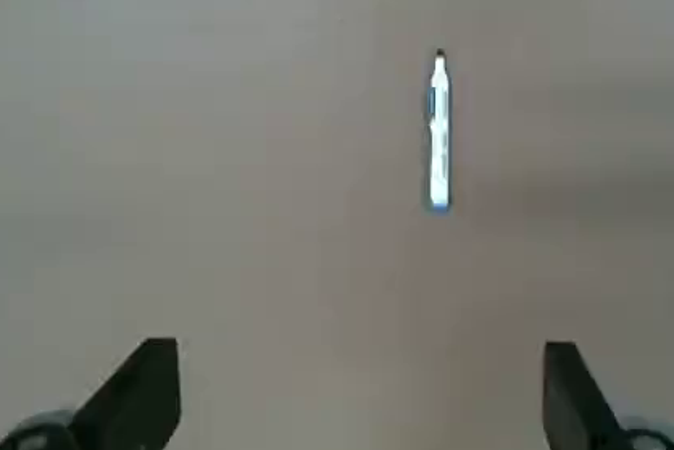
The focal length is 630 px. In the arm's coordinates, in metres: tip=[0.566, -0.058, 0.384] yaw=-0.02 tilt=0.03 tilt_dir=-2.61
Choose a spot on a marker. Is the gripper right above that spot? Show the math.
Marker: at (436, 139)
Where the gripper would land: (408, 141)
Error right in the picture ≈ 0.023 m
Error up in the picture ≈ 0.001 m
Picture right, in the arm's axes = (cos(yaw), sin(yaw)) = (cos(-0.02), sin(-0.02)) = (1.000, -0.020)
Picture up, in the arm's axes = (-sin(yaw), cos(yaw)) = (0.020, 1.000)
Move = error right · picture right + error up · picture up = 0.023 · (1.000, -0.020) + 0.001 · (0.020, 1.000) = (0.023, 0.001) m
Goal = tip + move = (0.566, -0.058) + (0.023, 0.001) = (0.589, -0.057) m
Length of the move = √(0.023² + 0.001²) = 0.023 m
Lined up (within 0.02 m)? 0.023 ≥ 0.02, so no
